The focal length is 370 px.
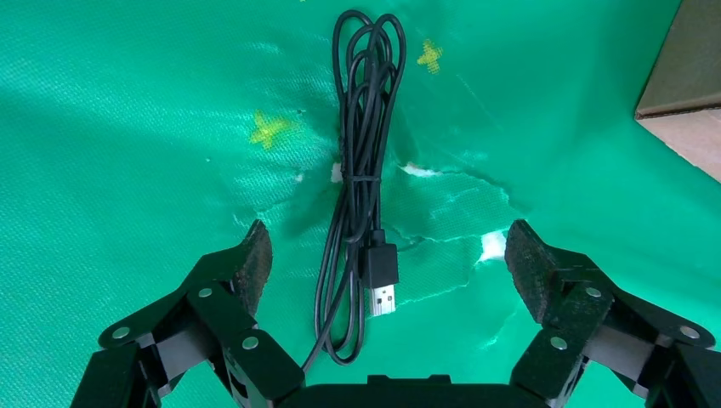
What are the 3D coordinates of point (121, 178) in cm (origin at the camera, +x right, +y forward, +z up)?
(-9.1, 13.8, 1.1)

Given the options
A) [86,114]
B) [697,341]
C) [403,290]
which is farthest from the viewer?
[403,290]

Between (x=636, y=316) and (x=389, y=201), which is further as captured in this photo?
(x=389, y=201)

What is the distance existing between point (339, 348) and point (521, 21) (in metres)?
0.18

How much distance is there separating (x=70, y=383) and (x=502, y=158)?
20.7 centimetres

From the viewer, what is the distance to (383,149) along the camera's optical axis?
0.498 feet

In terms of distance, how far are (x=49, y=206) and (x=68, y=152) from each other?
0.02 m

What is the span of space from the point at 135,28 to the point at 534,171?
0.18m

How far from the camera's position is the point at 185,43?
13.8 centimetres

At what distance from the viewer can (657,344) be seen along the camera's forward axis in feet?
0.29

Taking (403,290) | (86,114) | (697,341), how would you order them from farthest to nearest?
1. (403,290)
2. (86,114)
3. (697,341)

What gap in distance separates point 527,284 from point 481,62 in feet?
0.35

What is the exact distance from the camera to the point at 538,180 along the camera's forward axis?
0.627ft

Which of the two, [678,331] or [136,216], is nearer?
[678,331]

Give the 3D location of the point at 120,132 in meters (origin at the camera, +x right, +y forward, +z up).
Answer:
(-0.090, 0.136, 0.028)

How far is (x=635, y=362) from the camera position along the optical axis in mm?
93

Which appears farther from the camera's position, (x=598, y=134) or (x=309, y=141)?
(x=598, y=134)

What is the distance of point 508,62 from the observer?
17.9cm

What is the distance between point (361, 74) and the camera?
0.503 ft

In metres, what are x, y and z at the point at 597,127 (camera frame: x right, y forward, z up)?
(0.126, 0.198, 0.044)

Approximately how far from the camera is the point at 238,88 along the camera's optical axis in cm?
14.4

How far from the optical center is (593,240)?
0.21 m

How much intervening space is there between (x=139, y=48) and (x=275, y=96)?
0.05 meters
